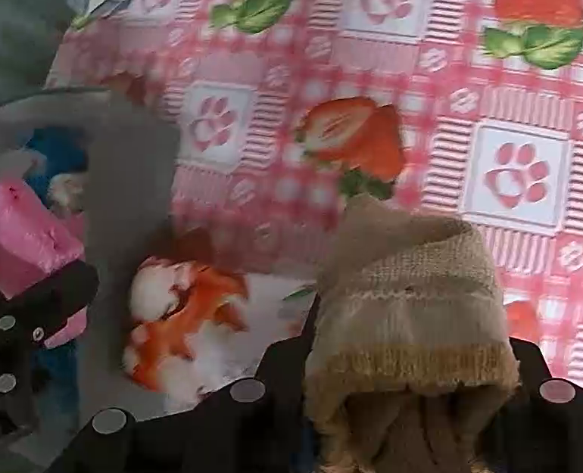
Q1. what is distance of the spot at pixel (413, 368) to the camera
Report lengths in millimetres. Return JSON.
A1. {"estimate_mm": 74}

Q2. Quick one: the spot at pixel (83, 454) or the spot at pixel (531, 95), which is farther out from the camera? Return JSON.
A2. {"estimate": "spot at pixel (531, 95)"}

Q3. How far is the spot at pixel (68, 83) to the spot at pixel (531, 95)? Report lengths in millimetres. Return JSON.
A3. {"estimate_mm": 466}

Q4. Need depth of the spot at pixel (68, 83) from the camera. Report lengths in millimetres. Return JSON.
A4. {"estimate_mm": 463}

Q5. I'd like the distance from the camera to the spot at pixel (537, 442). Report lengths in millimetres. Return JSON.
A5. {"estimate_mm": 69}

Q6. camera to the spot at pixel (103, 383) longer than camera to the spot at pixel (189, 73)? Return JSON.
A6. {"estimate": false}

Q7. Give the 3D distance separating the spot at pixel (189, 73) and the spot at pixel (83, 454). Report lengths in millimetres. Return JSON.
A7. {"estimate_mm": 386}

